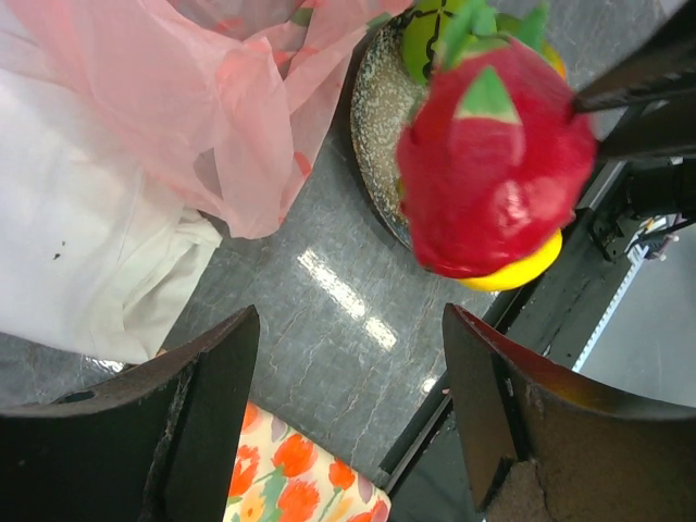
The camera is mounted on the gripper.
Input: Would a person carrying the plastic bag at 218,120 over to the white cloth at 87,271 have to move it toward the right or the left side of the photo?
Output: Left
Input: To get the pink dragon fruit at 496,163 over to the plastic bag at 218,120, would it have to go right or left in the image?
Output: Left
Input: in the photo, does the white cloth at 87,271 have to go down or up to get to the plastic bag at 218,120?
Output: Up
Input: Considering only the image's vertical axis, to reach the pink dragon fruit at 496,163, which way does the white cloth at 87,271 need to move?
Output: Up
